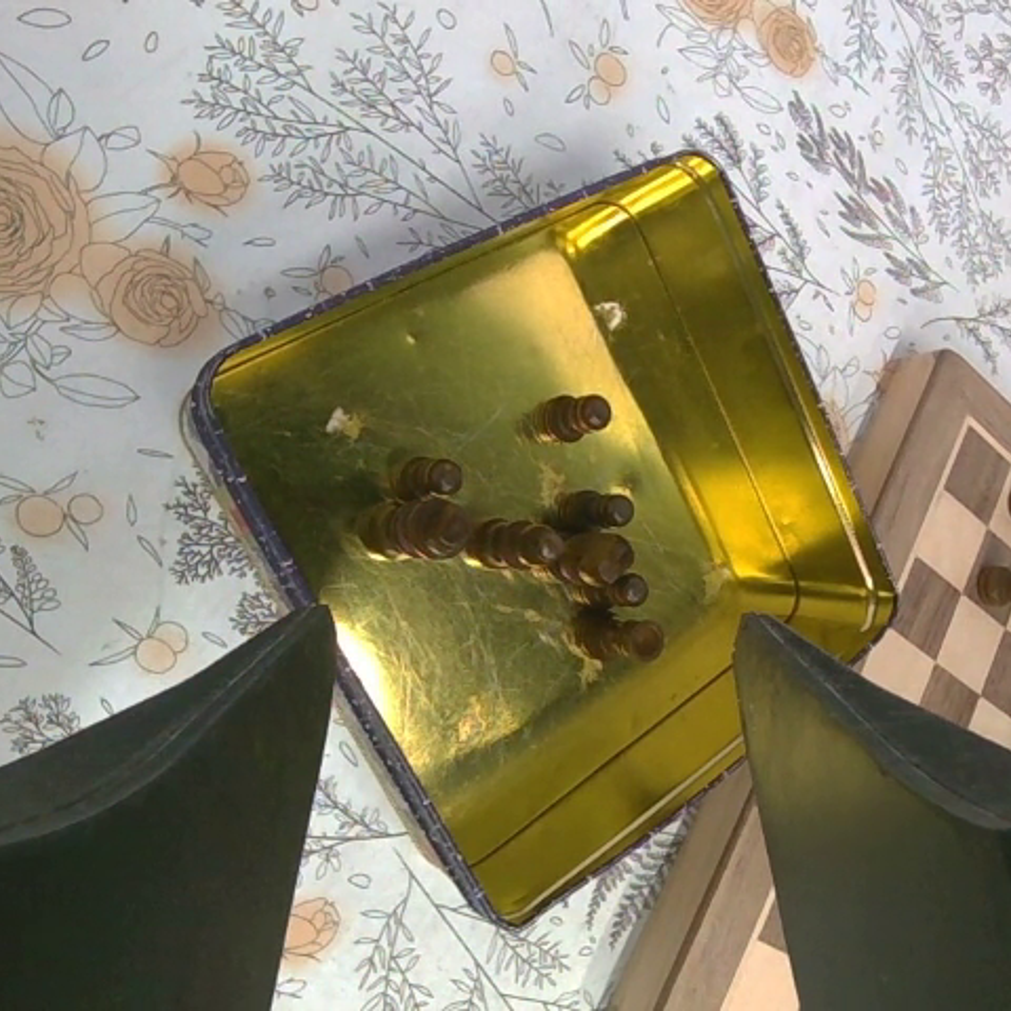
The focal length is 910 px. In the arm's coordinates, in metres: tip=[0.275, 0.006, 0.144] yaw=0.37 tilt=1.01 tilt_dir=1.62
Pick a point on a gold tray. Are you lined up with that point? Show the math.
Gold tray: at (761, 369)
Spot straight below the gripper: (339, 602)
Gap right in the picture: about 0.125 m
Gap up in the picture: about 0.075 m
Picture right, in the arm's axes = (cos(yaw), sin(yaw)) = (cos(0.37), sin(0.37)) = (0.932, 0.362)
Picture up, in the arm's axes = (-sin(yaw), cos(yaw)) = (-0.362, 0.932)
Move = gap right * picture right + gap up * picture up = 0.125 * (0.932, 0.362) + 0.075 * (-0.362, 0.932) = (0.089, 0.115) m
New position = tip + move = (0.275, 0.006) + (0.089, 0.115) = (0.364, 0.121) m
Distance to move = sqrt(0.089^2 + 0.115^2) = 0.145 m
Lined up (within 0.02 m)? 0.145 >= 0.02, so no
